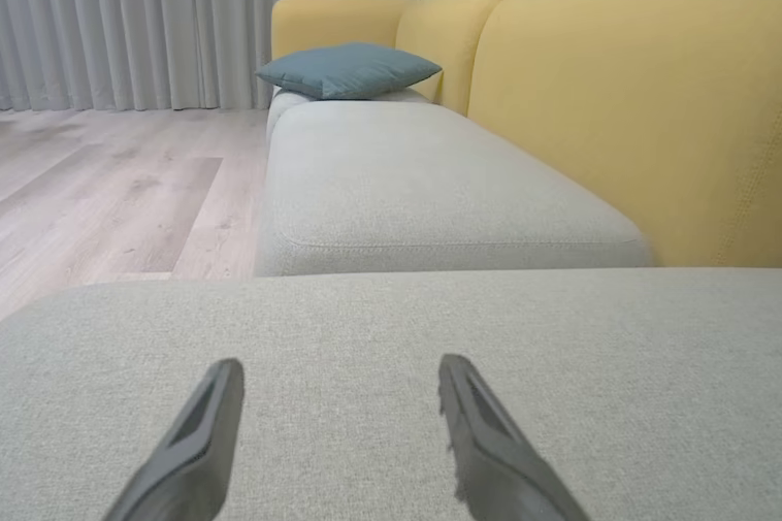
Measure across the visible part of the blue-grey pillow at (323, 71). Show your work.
Real size ≈ 63.0 cm
Edge pixels: (258, 71), (437, 71)
Size in pixels = 437 - 258 = 179 px
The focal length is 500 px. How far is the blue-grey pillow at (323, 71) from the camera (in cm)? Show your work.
Depth = focal length × real size / size in pixels = 500 × 63.0 / 179 = 176.0 cm
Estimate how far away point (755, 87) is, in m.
0.587
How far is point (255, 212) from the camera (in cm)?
173.1
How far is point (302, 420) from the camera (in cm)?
30.4
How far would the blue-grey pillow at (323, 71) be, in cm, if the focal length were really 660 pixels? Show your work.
Depth = focal length × real size / size in pixels = 660 × 63.0 / 179 = 232.3 cm
